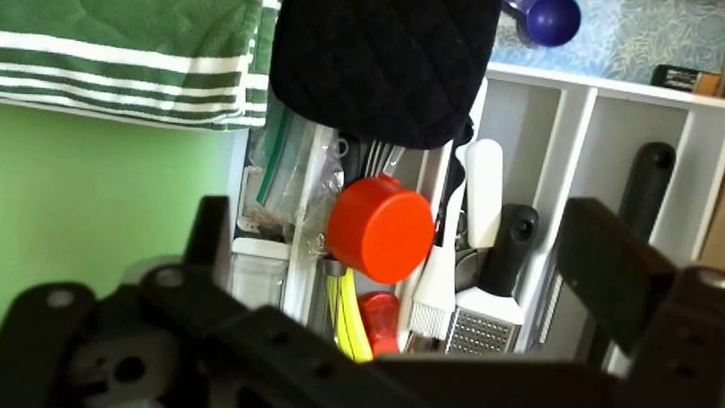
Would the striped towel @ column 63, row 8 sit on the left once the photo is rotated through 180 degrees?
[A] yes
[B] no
B
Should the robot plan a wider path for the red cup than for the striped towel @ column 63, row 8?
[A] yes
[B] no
B
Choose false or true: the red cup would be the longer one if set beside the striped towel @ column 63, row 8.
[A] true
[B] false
B
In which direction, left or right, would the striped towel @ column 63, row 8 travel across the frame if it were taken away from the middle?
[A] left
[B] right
A
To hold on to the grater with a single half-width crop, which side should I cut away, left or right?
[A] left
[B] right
A
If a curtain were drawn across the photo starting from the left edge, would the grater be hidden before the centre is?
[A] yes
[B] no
B
